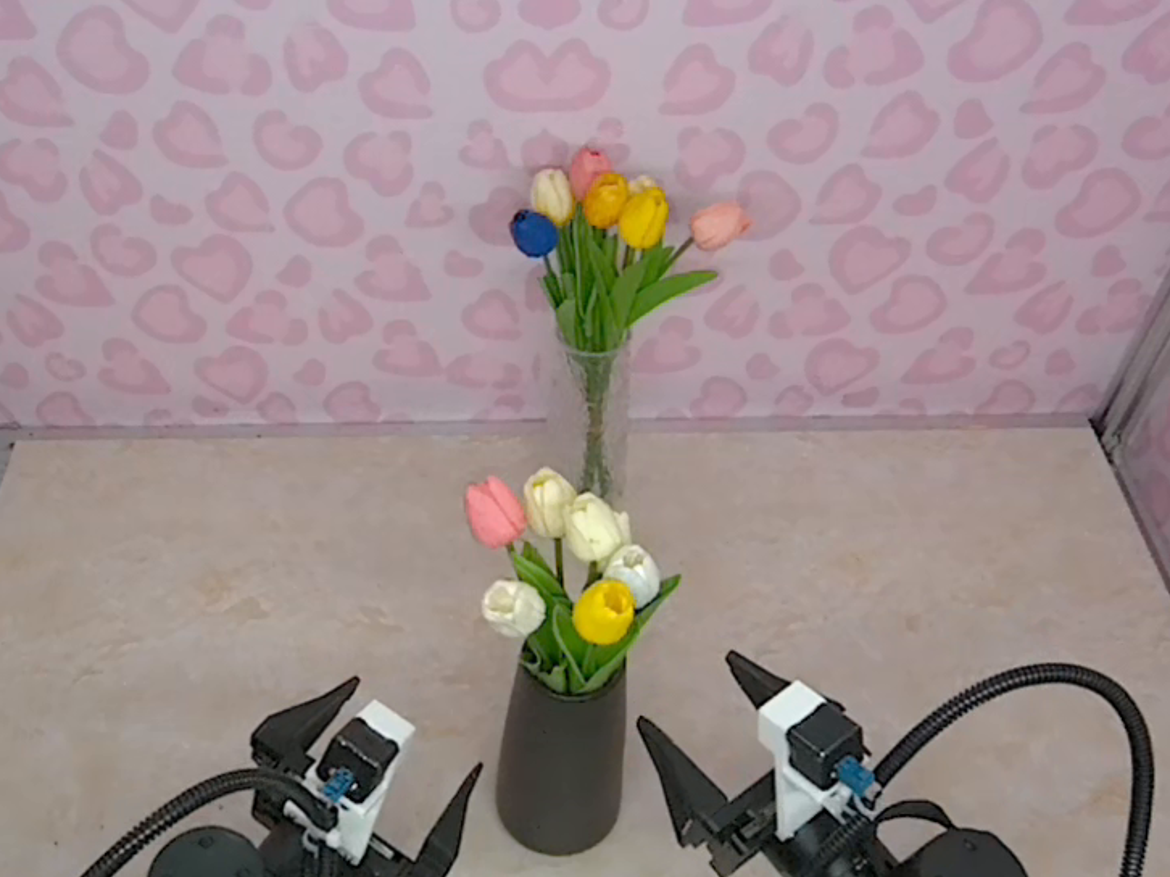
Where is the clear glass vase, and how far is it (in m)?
(595, 365), 1.038 m
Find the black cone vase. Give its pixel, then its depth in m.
(560, 777), 0.925 m
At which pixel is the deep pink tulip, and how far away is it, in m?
(497, 513), 0.761 m
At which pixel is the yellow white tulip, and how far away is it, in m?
(551, 192), 0.964 m
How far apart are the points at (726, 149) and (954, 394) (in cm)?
39.5
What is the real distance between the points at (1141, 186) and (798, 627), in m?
0.492
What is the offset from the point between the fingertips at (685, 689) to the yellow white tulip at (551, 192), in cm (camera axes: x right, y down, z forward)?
-7.0, -36.9, 21.7
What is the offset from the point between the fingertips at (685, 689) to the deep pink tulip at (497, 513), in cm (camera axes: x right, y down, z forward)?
-11.7, -10.9, 1.5
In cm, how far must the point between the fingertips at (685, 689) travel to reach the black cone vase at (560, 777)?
21.0
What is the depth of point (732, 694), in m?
1.037
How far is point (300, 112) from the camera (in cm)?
99.9
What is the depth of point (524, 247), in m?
0.966
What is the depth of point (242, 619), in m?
1.082
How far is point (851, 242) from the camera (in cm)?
110.3
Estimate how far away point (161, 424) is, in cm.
125.7
